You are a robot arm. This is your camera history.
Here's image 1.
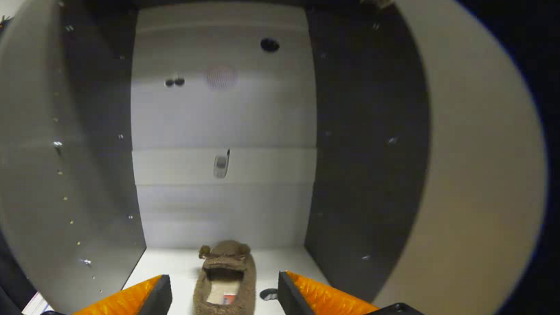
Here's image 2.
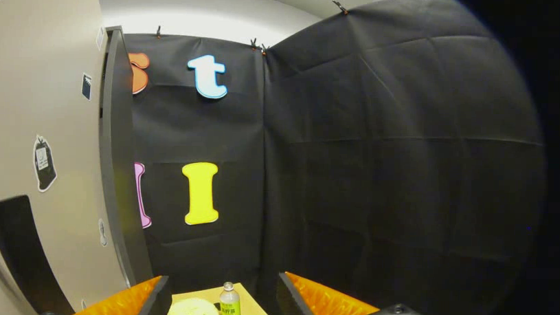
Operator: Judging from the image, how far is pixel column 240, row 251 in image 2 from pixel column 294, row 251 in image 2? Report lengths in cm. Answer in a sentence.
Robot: The Euclidean distance from pixel column 240, row 251 in image 2 to pixel column 294, row 251 in image 2 measures 27.4 centimeters.
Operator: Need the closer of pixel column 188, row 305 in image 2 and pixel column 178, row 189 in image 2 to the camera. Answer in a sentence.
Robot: From the camera's viewpoint, the closer of pixel column 188, row 305 in image 2 and pixel column 178, row 189 in image 2 is pixel column 188, row 305 in image 2.
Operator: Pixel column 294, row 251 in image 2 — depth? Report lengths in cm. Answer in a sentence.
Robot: The z-distance from the camera to pixel column 294, row 251 in image 2 is 95.7 centimeters.
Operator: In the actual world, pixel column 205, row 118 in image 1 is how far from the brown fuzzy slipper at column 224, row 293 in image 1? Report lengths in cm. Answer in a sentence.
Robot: The estimated distance from the brown fuzzy slipper at column 224, row 293 in image 1 to pixel column 205, row 118 in image 1 is 31.6 centimeters.
